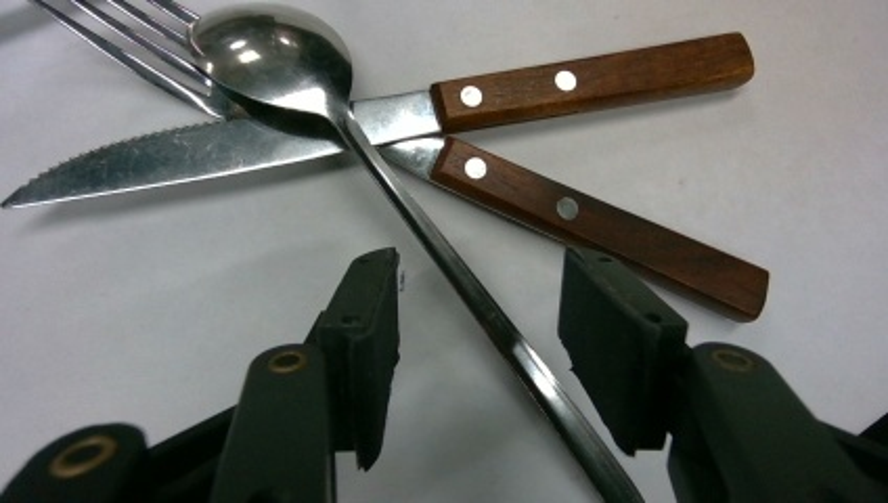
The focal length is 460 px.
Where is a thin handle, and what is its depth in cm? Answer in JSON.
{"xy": [704, 66], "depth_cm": 13.2}
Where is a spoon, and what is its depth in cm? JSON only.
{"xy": [269, 51], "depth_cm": 11.6}
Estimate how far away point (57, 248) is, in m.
0.11
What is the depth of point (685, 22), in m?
0.14
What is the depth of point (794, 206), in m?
0.14
